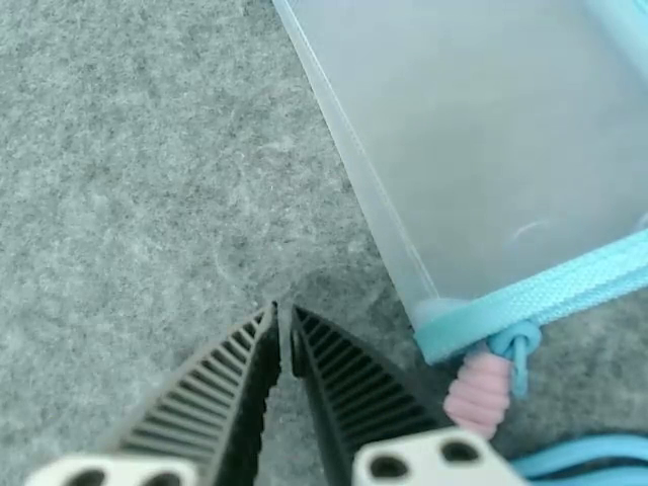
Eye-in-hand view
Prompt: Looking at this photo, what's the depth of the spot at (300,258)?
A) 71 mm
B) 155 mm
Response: B

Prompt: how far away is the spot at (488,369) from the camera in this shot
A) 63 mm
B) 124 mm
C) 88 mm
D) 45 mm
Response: B

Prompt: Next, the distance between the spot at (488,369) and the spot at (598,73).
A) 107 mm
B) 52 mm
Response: A

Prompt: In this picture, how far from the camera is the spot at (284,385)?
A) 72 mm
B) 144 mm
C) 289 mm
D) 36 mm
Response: B

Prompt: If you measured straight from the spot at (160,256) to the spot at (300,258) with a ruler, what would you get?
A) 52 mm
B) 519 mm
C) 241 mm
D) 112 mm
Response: A

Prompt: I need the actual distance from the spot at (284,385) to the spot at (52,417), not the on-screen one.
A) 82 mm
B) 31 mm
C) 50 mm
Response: A

